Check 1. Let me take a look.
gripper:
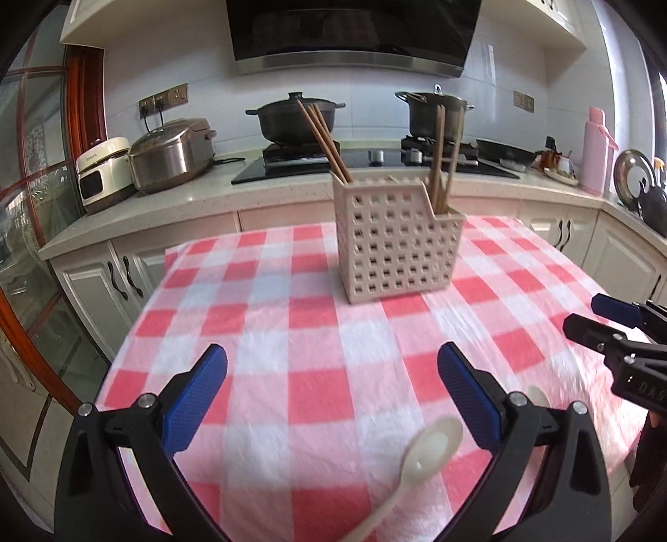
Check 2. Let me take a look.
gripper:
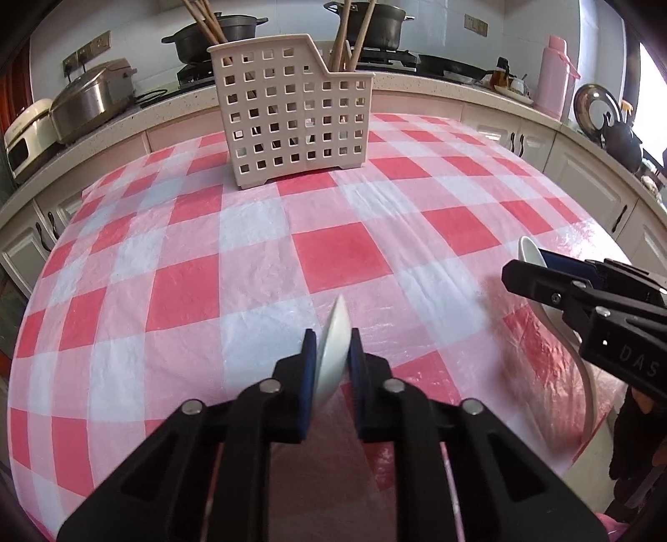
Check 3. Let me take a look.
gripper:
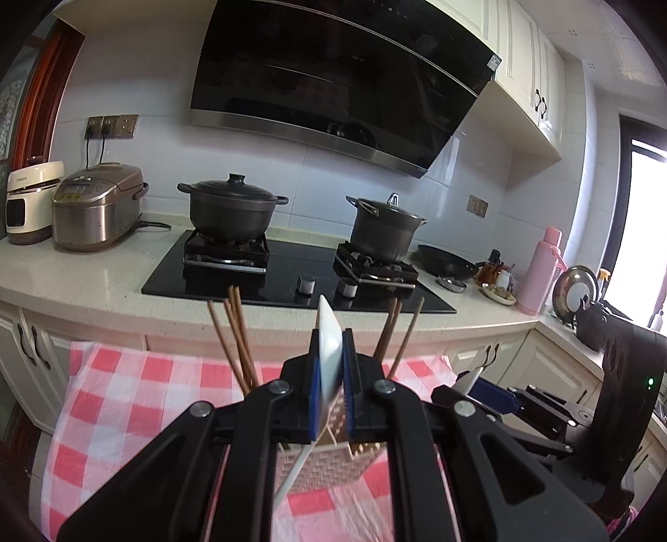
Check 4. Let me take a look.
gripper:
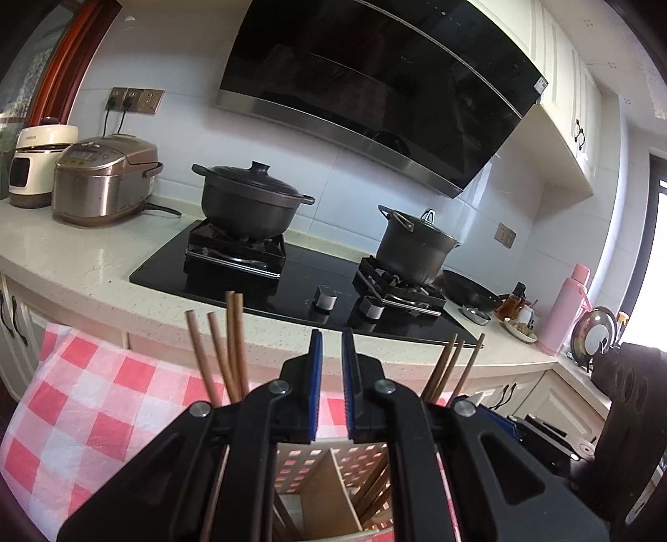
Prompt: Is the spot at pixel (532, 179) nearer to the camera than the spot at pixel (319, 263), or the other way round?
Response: The spot at pixel (319, 263)

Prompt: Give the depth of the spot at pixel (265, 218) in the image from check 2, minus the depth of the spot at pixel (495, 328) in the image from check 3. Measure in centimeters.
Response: -48.8 centimetres

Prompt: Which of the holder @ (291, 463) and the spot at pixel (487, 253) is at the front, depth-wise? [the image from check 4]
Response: The holder @ (291, 463)

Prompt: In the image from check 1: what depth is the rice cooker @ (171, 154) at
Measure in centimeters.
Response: 57.7 centimetres

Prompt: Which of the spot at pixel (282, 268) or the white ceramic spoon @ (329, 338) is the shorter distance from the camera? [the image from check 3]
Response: The white ceramic spoon @ (329, 338)

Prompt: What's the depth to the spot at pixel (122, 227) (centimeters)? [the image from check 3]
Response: 53.4 centimetres

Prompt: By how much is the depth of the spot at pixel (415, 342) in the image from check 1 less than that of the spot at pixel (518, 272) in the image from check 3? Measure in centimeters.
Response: 91.5 centimetres

